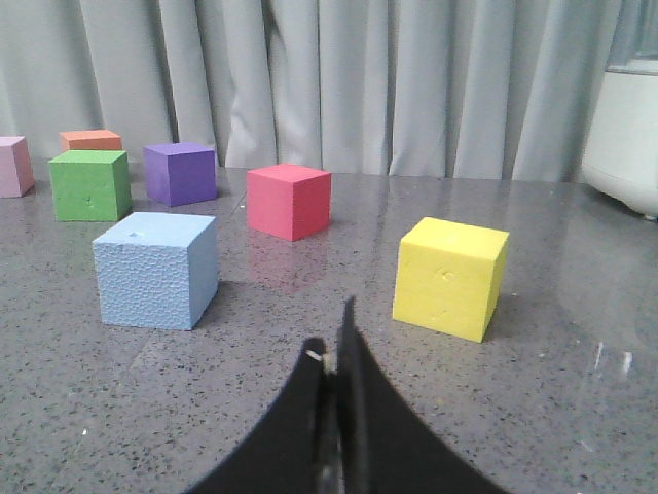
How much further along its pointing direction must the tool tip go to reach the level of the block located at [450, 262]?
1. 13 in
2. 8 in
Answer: 2
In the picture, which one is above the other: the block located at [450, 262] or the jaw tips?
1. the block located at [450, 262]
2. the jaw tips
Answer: 1
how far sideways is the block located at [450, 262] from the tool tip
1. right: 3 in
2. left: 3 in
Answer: 1
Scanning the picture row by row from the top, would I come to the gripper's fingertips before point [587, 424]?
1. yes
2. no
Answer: 1
